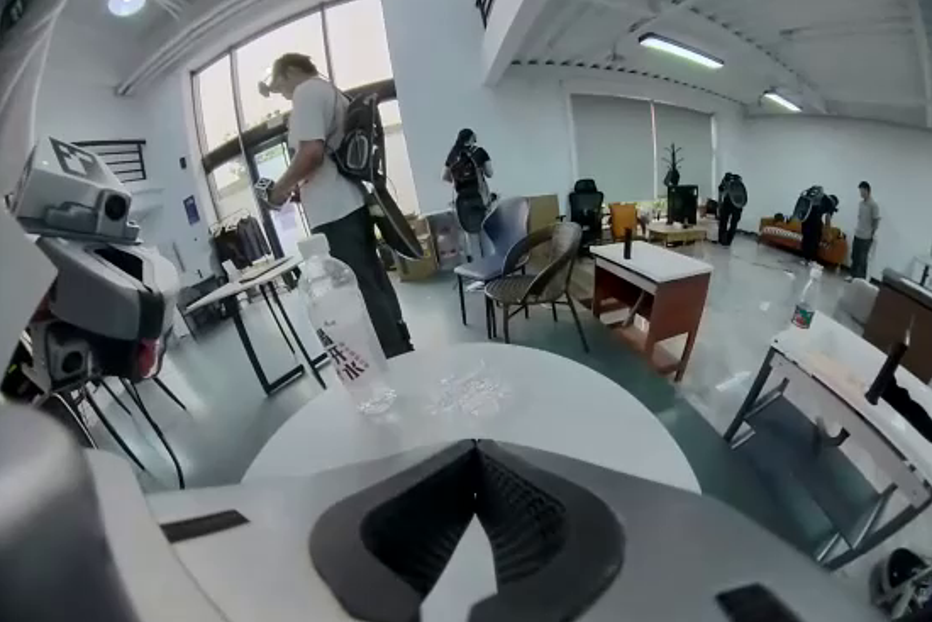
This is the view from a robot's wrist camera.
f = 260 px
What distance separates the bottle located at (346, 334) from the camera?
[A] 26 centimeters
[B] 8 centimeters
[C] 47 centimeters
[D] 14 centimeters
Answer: A
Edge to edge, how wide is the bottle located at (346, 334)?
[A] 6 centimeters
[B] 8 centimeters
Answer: A
